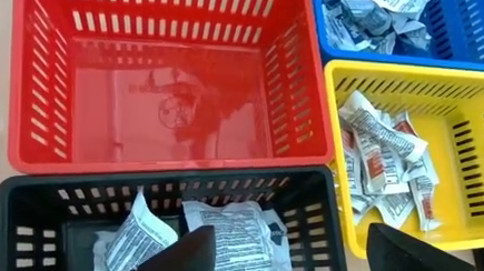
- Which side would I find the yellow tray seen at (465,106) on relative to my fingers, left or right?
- Right
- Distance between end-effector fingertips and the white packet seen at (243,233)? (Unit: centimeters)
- 9 centimetres
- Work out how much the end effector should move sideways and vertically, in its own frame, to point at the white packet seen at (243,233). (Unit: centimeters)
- 2 centimetres to the left, 4 centimetres down
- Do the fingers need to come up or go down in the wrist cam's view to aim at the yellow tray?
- Up
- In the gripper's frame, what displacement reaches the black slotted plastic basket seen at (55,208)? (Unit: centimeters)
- 11 centimetres to the left, 2 centimetres down, 6 centimetres forward
